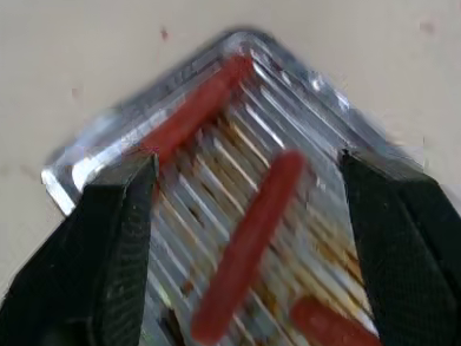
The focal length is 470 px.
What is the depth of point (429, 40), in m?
0.254
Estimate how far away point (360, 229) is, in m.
0.092
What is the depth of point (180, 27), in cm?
27.1
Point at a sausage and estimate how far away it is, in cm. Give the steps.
Location: (244, 253)
Edges: (202, 342), (294, 151)
Size in pixels = sqrt((294 - 202)^2 + (342 - 151)^2) = 212 px
Physical size ≈ 9.1 cm
Distance = focal length * physical size / size in pixels = 470 * 9.1 / 212 = 20.2 cm
